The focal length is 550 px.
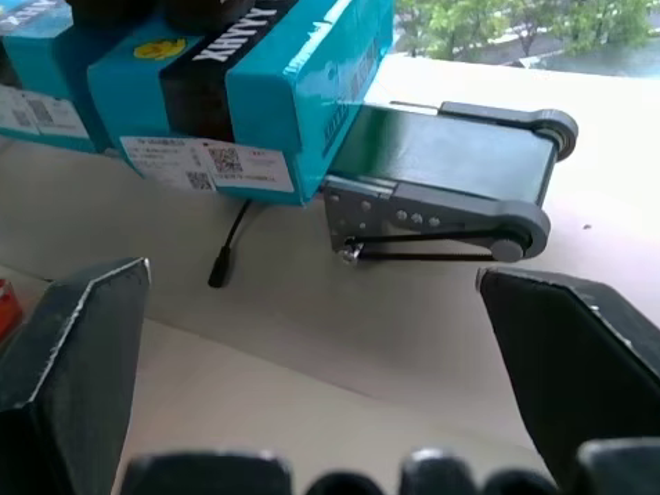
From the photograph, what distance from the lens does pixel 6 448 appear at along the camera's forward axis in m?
0.055

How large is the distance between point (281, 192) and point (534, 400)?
0.198m

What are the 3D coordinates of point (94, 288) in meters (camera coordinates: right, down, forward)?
(-0.033, 0.006, 0.074)

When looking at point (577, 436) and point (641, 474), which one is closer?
point (641, 474)

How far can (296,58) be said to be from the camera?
0.765 feet

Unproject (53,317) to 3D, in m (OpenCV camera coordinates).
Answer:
(-0.035, 0.009, 0.067)

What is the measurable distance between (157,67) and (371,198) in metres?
0.123

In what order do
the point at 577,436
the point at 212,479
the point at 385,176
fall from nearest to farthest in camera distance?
the point at 212,479 < the point at 577,436 < the point at 385,176

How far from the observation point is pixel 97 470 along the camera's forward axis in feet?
0.222

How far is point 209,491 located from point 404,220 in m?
0.249

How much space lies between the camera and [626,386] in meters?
0.068

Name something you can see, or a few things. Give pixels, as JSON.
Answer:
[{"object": "small conveyor belt", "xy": [454, 174]}]

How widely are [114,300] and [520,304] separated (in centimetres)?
6.4

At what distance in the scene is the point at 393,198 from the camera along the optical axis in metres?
0.283

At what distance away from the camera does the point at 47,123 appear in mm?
299

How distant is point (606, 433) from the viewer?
0.070 meters

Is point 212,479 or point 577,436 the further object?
point 577,436

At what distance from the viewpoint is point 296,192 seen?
10.57 inches
